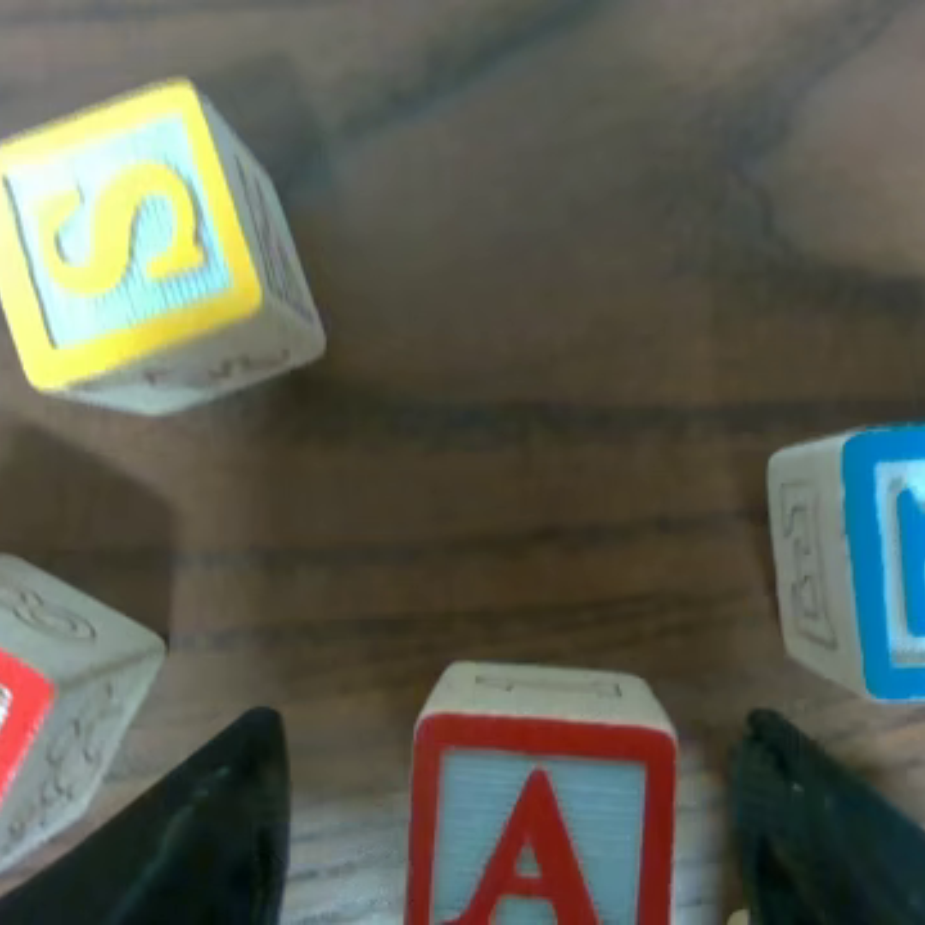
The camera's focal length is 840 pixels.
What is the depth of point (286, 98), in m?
0.129
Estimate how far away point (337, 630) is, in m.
0.124
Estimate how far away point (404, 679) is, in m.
0.123
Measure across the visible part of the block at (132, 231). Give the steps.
True span ≈ 4.0 cm
Edges: (91, 109), (191, 403)
Span in the image = √((191 - 91)² + (403 - 109)²) = 311 px
